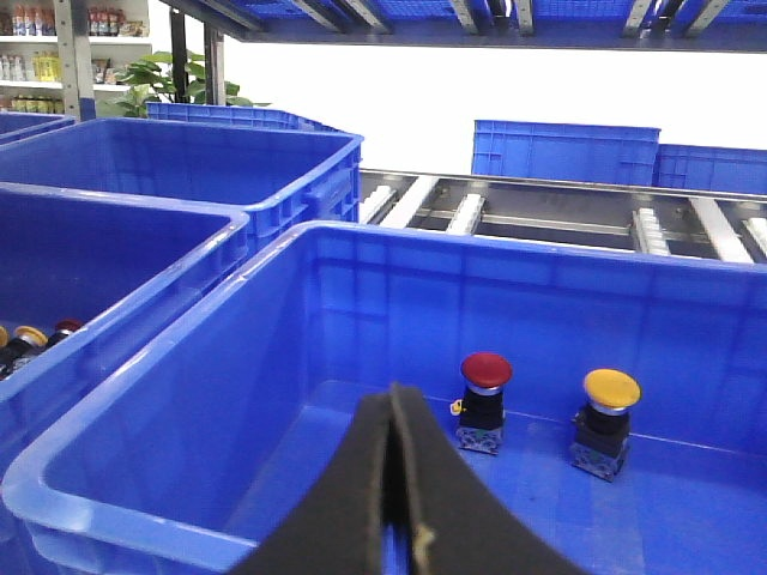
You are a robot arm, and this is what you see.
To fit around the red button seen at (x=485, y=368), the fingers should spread 0.04 m.
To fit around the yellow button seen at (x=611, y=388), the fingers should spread 0.04 m.
